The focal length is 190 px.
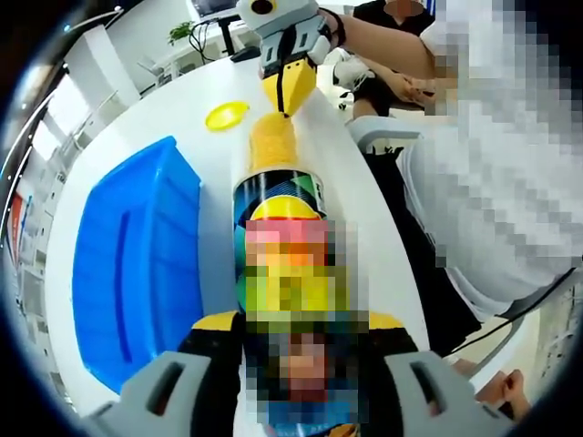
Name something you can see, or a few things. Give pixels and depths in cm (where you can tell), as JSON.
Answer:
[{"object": "blue box", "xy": [137, 264], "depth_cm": 16.4}, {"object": "white table", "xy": [182, 100], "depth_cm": 31.8}, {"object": "chip can", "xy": [278, 187], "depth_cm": 10.8}, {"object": "white shirt", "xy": [492, 182]}, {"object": "yellow lid", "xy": [226, 116], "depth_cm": 25.3}]

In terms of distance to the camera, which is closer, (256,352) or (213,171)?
(256,352)

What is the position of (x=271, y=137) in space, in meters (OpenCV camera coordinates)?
(-0.019, -0.062, 0.132)

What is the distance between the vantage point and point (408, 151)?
0.26 meters

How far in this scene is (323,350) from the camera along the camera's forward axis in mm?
74

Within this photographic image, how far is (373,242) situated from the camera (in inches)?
6.23

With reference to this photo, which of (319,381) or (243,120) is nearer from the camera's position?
(319,381)

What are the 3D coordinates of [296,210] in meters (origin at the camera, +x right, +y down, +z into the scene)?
(-0.001, -0.006, 0.104)

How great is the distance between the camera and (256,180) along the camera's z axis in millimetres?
112

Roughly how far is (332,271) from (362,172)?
13.2 centimetres

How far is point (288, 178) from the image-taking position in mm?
111

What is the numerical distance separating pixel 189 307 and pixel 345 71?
0.82 meters

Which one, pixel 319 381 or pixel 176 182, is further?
pixel 176 182

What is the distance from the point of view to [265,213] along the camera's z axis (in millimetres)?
103

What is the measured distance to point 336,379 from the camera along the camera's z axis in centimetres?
6.6

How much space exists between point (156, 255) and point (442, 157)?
0.30m

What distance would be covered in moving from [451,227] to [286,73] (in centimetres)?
23.2

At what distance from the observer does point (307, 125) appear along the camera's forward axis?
22.5 cm
